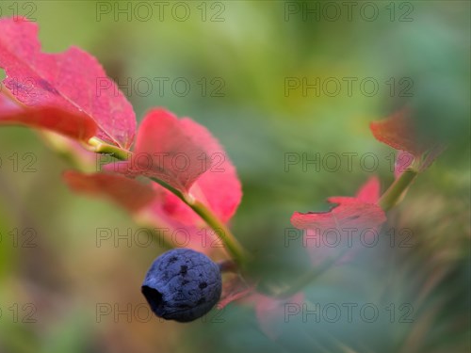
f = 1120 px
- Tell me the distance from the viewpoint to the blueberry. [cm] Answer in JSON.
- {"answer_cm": 10}
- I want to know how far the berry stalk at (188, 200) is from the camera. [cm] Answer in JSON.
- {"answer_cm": 11}
